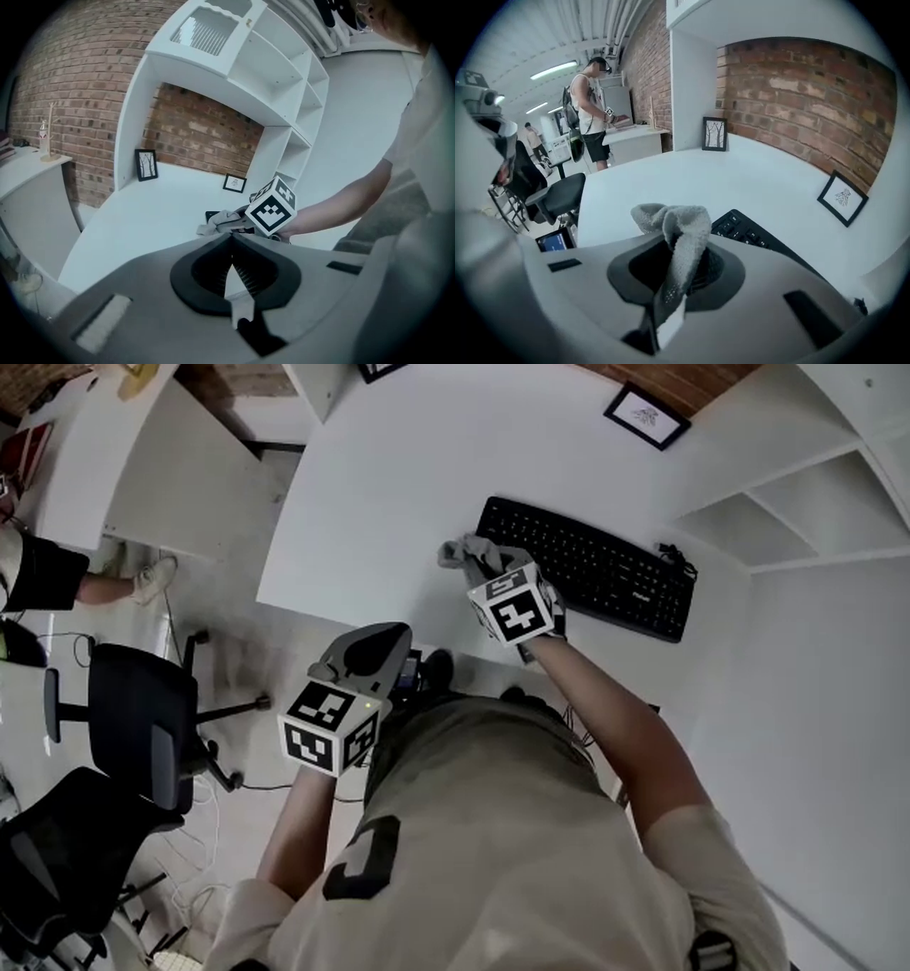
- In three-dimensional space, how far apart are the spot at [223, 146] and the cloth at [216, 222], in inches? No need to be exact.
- 23 inches
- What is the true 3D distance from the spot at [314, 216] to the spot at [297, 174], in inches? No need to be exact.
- 25 inches
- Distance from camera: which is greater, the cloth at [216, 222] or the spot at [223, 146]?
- the spot at [223, 146]
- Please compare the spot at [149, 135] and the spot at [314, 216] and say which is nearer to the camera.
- the spot at [314, 216]
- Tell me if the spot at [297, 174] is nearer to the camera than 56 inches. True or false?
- true
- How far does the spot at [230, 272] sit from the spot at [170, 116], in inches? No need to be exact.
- 30 inches
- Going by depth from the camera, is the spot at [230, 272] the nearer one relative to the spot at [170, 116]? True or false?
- true
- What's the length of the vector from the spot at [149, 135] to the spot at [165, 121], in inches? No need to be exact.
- 5 inches
